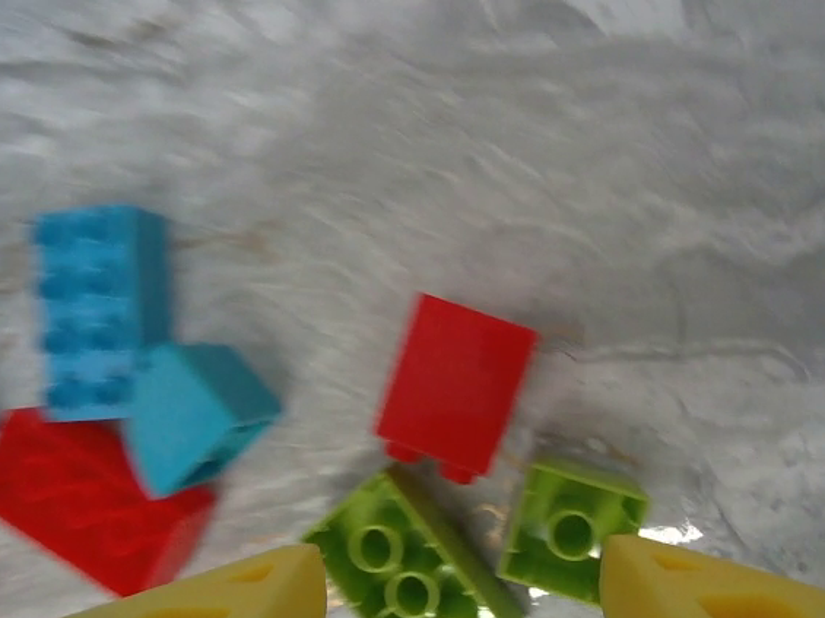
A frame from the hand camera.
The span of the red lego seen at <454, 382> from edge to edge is 3.2 centimeters.
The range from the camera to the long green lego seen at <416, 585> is 15.9 centimeters.
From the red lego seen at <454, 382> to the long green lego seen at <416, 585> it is 6.1 centimeters.
